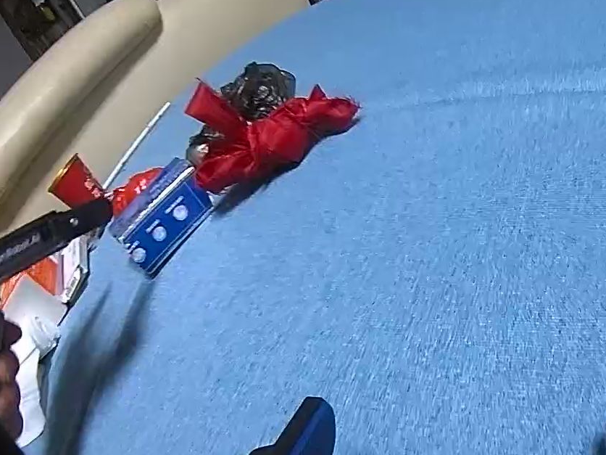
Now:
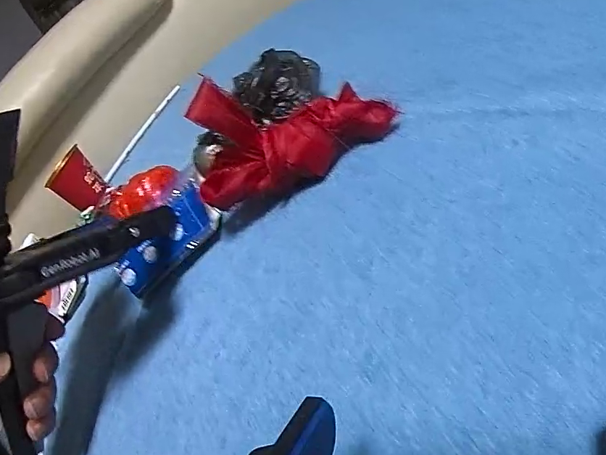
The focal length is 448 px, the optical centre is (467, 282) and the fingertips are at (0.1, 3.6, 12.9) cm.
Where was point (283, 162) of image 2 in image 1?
[265, 150]
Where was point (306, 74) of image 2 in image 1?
[283, 84]
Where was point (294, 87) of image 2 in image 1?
[273, 94]
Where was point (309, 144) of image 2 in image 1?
[286, 135]
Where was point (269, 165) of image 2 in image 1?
[253, 153]
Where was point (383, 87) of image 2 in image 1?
[348, 89]
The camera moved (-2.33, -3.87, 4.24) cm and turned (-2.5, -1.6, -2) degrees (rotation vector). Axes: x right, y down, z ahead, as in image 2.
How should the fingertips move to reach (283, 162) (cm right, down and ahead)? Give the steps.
Same point in image 1: (265, 150)
Lens distortion: too large to triangulate
Depth by eye ≈ 23.1 cm
Right of the camera ≈ -10.4 cm
Down from the camera ≈ -6.8 cm
From the fingertips = (right, down, depth) − fingertips = (-10.4, -6.8, 23.1) − (0.1, 3.6, 12.9) = (-10.5, -10.4, 10.2) cm
Between the fingers? no
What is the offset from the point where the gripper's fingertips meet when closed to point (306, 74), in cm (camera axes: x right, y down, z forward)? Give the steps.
Same point in image 1: (283, 84)
Lens distortion: too large to triangulate
Depth by eye ≈ 27.5 cm
Right of the camera ≈ -11.3 cm
Down from the camera ≈ -14.6 cm
From the fingertips = (right, down, depth) − fingertips = (-11.3, -14.6, 27.5) − (0.1, 3.6, 12.9) = (-11.4, -18.2, 14.6) cm
Between the fingers? no
